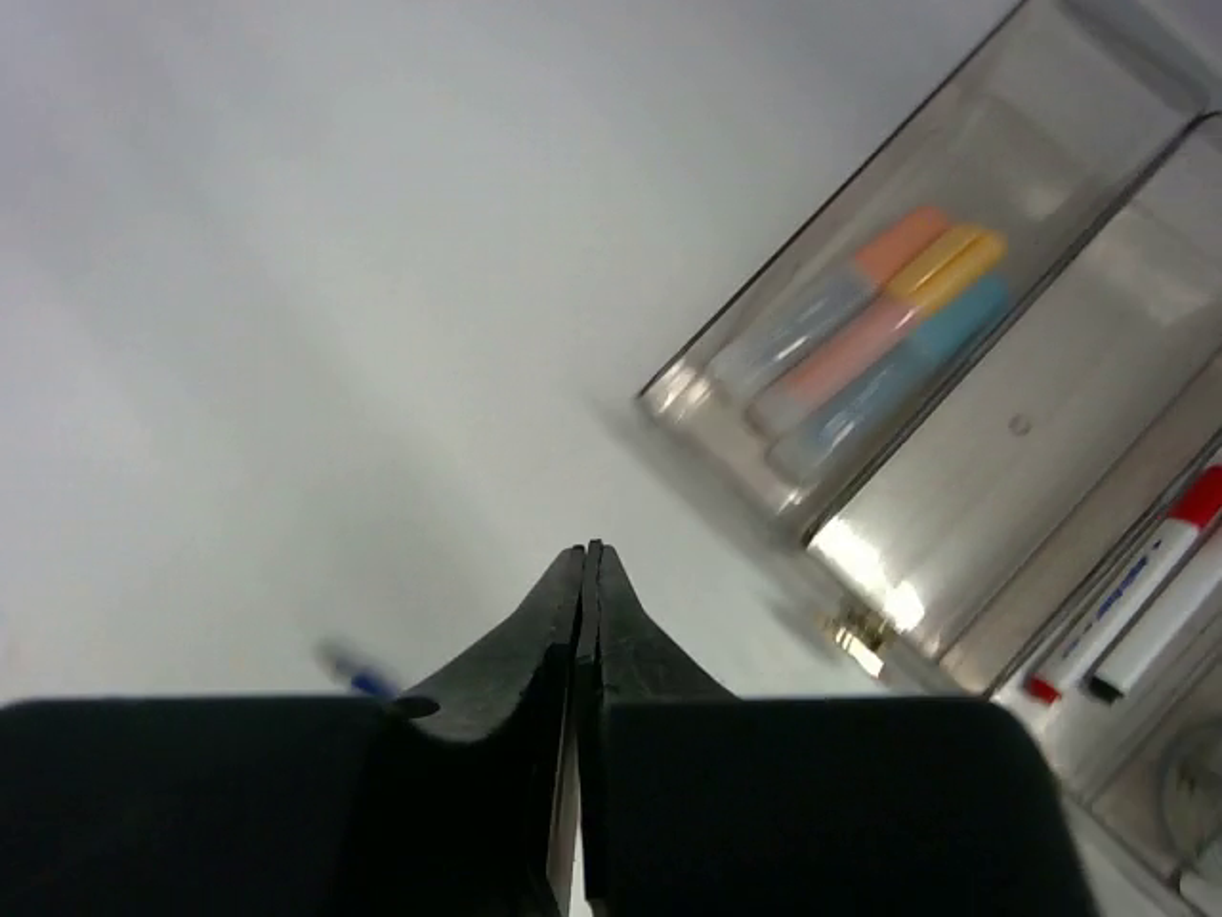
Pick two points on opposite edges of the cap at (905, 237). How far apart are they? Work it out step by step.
Physical span ≈ 4.2 cm
Endpoints: (863, 273), (939, 209)
Span in pixels = √((939 − 863)² + (273 − 209)²) = 99 px
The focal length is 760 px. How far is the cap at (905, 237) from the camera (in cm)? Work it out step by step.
Distance from the camera = focal length × physical span / span in pixels = 760 × 4.2 / 99 = 32.2 cm
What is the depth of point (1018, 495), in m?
0.314
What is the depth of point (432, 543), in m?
0.332
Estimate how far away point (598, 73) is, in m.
0.354
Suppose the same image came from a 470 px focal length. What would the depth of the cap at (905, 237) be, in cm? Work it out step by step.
Distance from the camera = focal length × physical span / span in pixels = 470 × 4.2 / 99 = 19.9 cm
